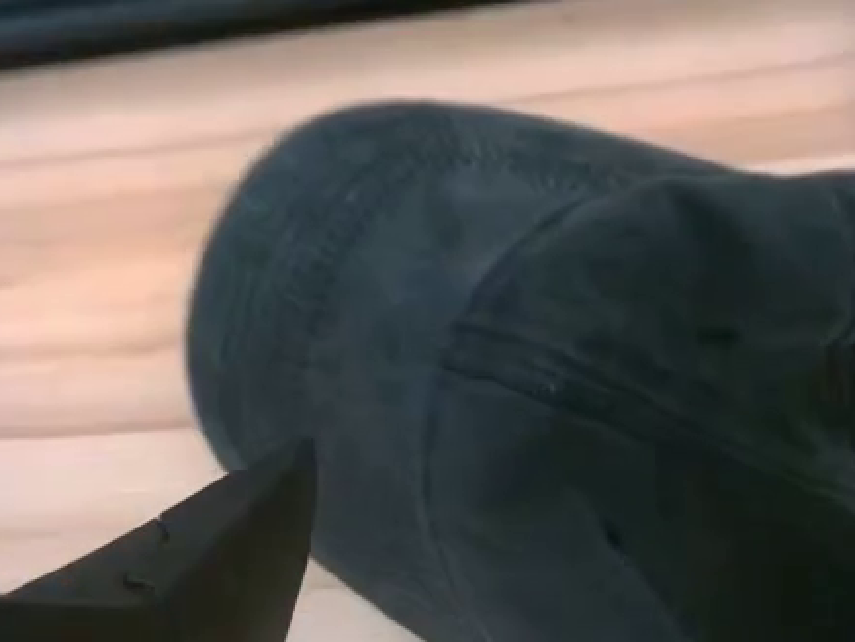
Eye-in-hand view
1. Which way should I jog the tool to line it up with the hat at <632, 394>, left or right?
right
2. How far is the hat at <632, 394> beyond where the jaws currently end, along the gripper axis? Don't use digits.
five centimetres
